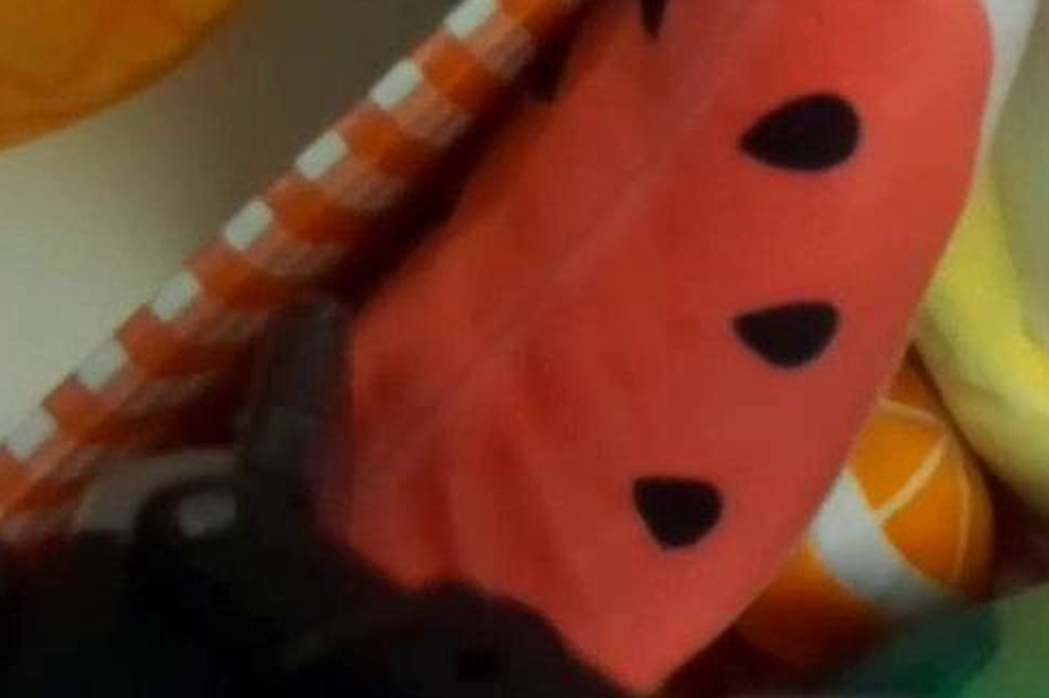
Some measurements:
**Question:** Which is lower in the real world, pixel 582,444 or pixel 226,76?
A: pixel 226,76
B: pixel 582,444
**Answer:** A

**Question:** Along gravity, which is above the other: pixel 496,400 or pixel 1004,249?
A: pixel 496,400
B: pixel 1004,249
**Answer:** A

